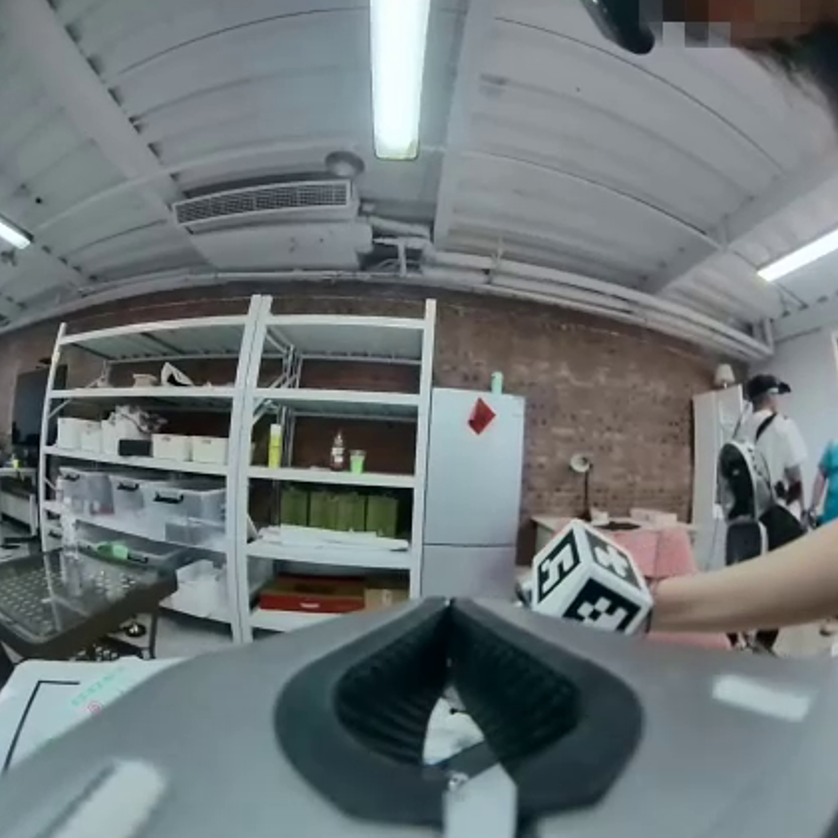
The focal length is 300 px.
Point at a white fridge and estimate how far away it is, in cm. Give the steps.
Location: (476, 468)
Opposite edges: (427, 491), (520, 496)
Apparent size = sqrt((520 - 427)^2 + (496 - 491)^2) = 93 px
Real size: about 52.8 cm
Distance from the camera = focal length * real size / apparent size = 300 * 52.8 / 93 = 170.3 cm
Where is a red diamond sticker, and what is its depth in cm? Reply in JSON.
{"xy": [484, 415], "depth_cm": 165.2}
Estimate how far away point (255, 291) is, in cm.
215.2
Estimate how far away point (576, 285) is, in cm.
207.2
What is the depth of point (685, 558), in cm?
109.8
